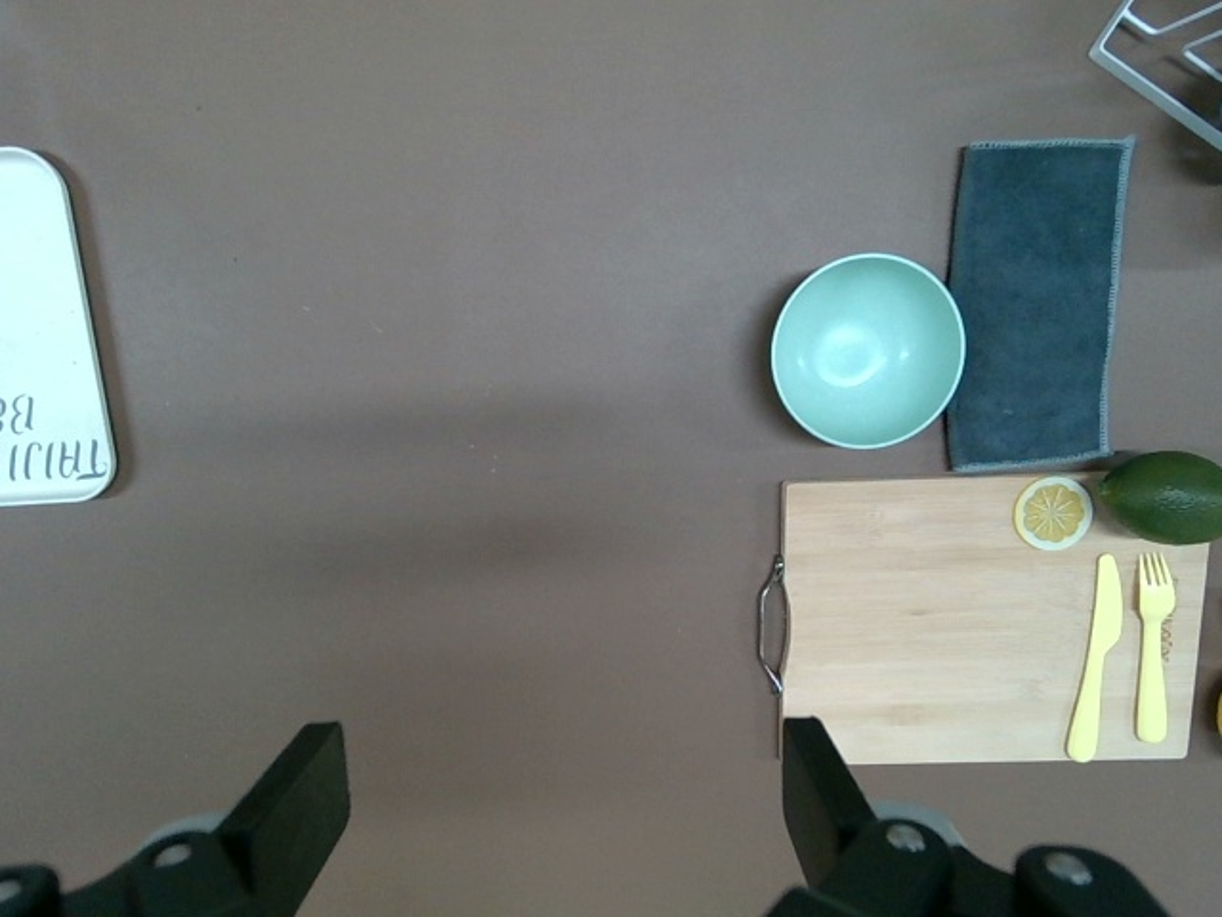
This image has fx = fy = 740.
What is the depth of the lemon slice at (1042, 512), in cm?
55.7
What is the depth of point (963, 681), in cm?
58.9
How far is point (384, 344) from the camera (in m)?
0.562
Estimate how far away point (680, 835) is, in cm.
62.8
